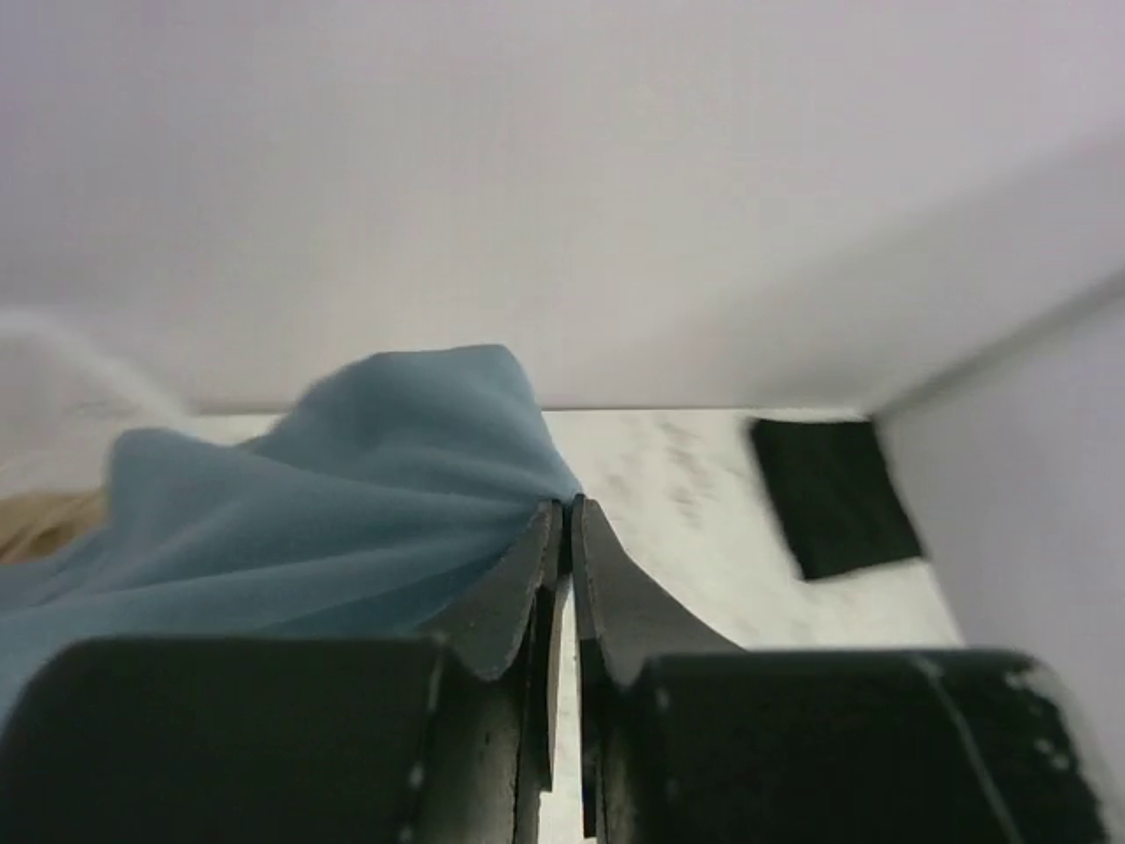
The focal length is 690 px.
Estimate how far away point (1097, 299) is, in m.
0.76
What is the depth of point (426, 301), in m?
0.48
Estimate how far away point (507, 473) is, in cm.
16.2
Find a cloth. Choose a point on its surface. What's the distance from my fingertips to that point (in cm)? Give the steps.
Where the fingertips would meet: pixel (564, 511), depth: about 14.9 cm
Cloth: pixel (846, 523), depth: about 81.2 cm
Forward = object depth - fingertip depth = 81.2 - 14.9 = 66.3 cm
Right of the fingertips: about 32.6 cm
Down from the fingertips: about 9.8 cm
Total distance = sqrt(forward^2 + right^2 + down^2) = sqrt(66.3^2 + 32.6^2 + 9.8^2) = 74.5 cm
